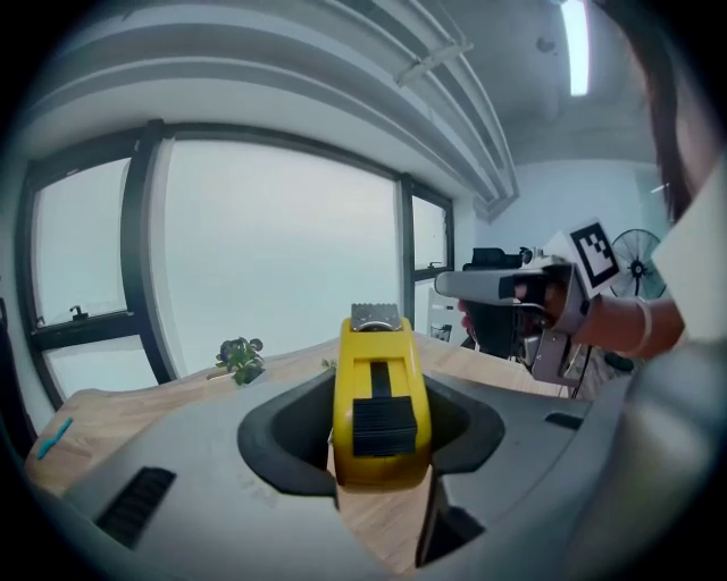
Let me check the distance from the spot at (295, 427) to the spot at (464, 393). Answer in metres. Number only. 0.071
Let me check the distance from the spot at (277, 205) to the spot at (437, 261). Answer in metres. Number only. 1.591
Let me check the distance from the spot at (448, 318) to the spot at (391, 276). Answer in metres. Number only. 0.550
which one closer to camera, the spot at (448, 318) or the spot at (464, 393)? spot at (464, 393)
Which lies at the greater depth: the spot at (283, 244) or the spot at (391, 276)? spot at (391, 276)
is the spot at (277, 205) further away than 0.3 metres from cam Yes
